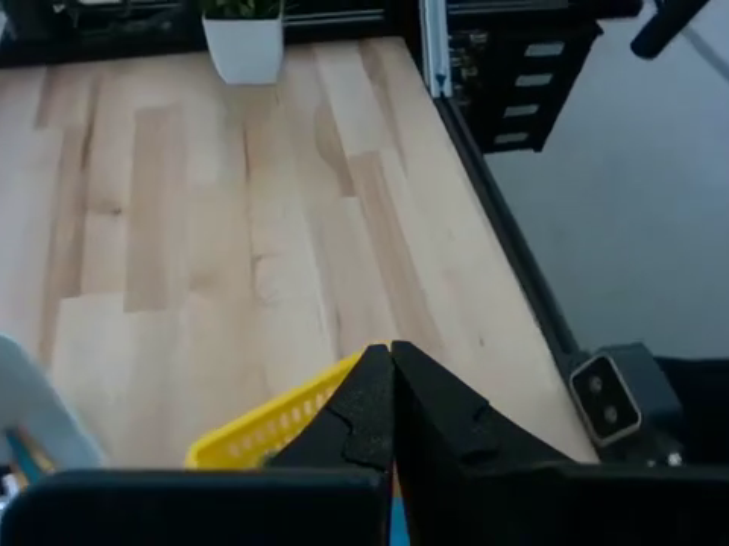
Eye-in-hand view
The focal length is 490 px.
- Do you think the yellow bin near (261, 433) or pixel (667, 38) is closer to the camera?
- The yellow bin near (261, 433)
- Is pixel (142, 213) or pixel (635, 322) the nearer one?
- Pixel (142, 213)
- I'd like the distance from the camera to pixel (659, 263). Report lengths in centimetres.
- 144.5 centimeters
